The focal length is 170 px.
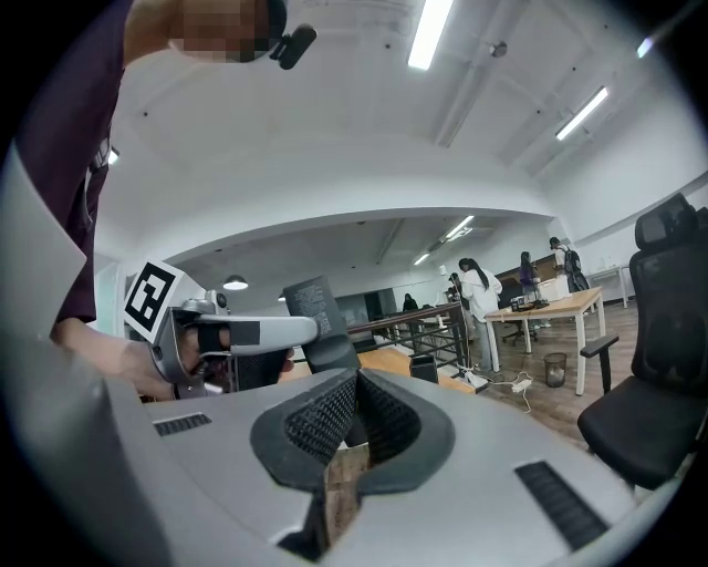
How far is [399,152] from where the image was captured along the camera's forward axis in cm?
207.1

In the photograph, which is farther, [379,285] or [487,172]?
[379,285]

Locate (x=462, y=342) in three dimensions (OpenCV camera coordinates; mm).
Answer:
(1203, 668, 1652)

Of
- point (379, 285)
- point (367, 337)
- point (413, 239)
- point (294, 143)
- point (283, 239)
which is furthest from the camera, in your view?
point (367, 337)

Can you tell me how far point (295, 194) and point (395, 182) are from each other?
1246mm

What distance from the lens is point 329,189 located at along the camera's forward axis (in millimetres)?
1820

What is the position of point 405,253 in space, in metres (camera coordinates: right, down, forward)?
(2.021, -1.266, 6.700)

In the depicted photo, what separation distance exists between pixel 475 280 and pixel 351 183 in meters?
2.063

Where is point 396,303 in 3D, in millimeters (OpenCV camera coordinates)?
(1661, 843, 6796)

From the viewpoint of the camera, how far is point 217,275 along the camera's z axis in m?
5.073

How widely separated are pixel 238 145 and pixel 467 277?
4.021 meters

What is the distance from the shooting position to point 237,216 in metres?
1.673

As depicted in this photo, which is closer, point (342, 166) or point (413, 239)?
point (342, 166)

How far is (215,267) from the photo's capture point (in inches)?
180.63

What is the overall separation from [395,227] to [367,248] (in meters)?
1.401

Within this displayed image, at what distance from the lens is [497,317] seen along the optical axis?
1608 millimetres

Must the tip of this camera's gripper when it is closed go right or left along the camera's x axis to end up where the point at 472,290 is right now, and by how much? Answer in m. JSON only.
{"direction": "right", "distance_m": 1.597}

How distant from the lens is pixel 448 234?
4.549m

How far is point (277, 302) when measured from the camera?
21.114 feet

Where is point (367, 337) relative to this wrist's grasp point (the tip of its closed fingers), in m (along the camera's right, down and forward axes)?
(0.541, 2.477, 7.579)

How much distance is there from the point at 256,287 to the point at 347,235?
4603 mm

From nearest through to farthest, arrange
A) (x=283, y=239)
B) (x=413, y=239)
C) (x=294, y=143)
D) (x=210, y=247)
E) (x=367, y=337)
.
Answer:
(x=210, y=247)
(x=294, y=143)
(x=283, y=239)
(x=413, y=239)
(x=367, y=337)

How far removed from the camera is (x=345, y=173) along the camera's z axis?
1895 millimetres

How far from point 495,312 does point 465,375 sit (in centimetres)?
89.7

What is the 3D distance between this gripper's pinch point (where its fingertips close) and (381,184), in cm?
222.7

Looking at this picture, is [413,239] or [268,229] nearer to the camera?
[268,229]

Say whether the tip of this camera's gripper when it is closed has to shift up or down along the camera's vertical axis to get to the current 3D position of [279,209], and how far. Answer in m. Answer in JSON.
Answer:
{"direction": "up", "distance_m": 0.895}
